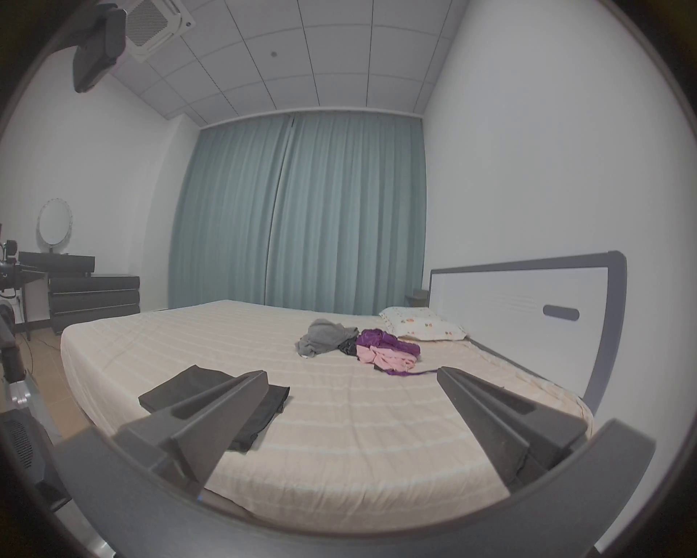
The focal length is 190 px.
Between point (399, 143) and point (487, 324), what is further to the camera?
point (399, 143)

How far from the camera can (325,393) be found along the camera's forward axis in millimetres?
480

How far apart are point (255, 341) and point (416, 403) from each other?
0.705 metres

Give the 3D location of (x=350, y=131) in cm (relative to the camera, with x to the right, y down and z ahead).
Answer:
(3.0, -181.3, 195.7)

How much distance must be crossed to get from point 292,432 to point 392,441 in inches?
8.25

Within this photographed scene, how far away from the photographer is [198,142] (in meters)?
2.019

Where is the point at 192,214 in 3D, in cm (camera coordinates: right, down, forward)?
(-210.7, -87.4, 201.6)

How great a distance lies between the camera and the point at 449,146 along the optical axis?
1.303 m

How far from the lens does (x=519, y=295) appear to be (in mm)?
621

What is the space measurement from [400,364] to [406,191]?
189.4 centimetres

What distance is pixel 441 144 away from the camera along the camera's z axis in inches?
56.95

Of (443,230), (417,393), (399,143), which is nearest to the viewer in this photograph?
(417,393)

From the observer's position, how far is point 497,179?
2.556ft

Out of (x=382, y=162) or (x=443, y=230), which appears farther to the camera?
(x=382, y=162)

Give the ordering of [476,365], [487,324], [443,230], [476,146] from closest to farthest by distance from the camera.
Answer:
[476,365], [487,324], [476,146], [443,230]

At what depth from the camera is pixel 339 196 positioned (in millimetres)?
1957

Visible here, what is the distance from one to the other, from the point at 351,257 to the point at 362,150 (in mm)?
1293

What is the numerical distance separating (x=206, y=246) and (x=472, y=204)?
9.052 ft

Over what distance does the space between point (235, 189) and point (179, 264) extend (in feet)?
4.182

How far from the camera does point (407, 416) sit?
0.392 m

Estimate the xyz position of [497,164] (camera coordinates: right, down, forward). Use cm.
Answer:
(81.5, -62.6, 75.4)

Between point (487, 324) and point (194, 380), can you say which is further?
point (487, 324)

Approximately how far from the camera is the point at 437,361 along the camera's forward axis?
710mm
